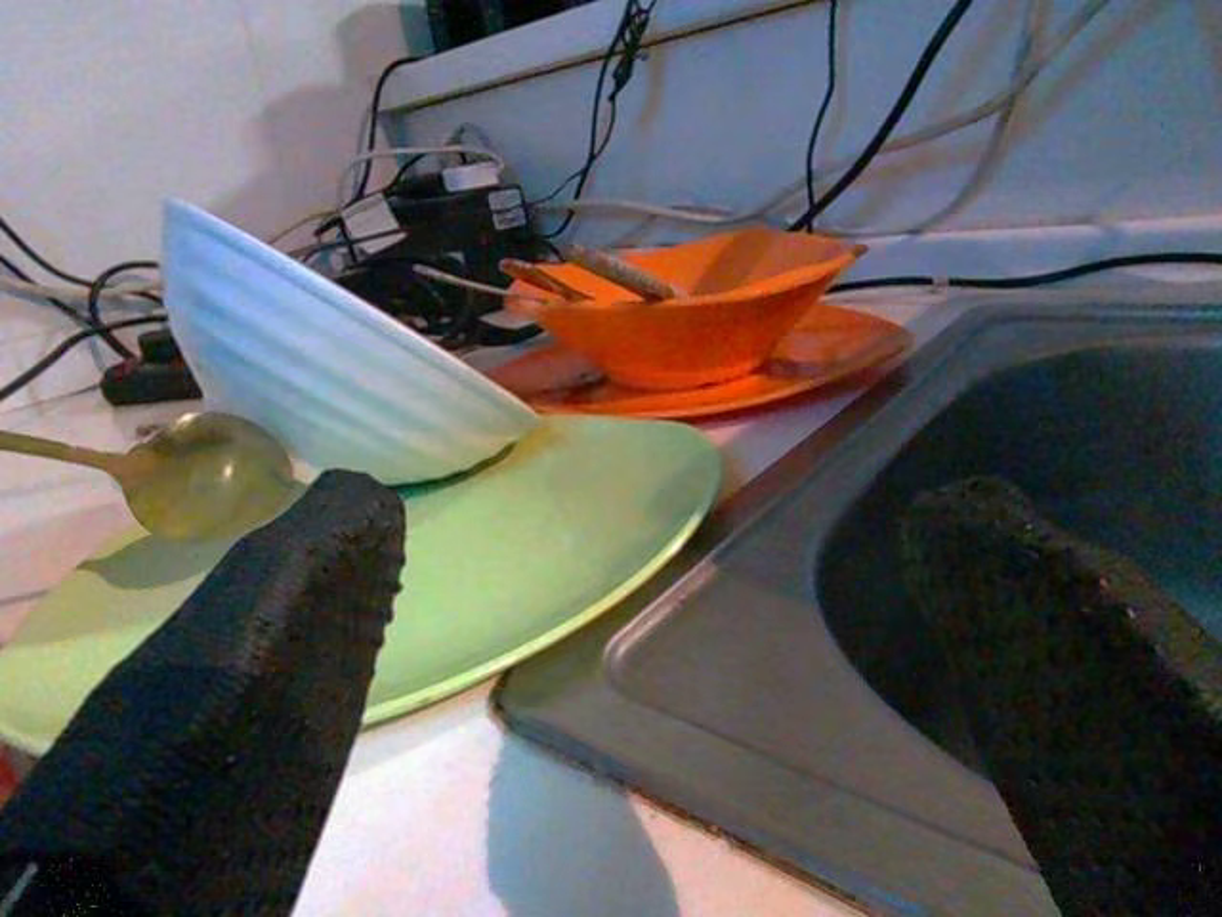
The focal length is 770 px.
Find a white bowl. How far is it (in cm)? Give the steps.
Location: (287, 352)
Opposite edges: (165, 283), (476, 462)
Apparent size = √((476 − 165)² + (462 − 283)²) = 359 px
Actual size ≈ 12.3 cm
Distance = focal length × actual size / apparent size = 770 × 12.3 / 359 = 26.4 cm
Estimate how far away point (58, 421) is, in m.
0.575
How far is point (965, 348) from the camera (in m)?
0.411
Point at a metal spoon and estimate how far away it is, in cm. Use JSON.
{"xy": [214, 476], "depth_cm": 24.5}
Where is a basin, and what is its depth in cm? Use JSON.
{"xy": [766, 688], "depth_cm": 18.4}
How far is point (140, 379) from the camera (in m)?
0.570
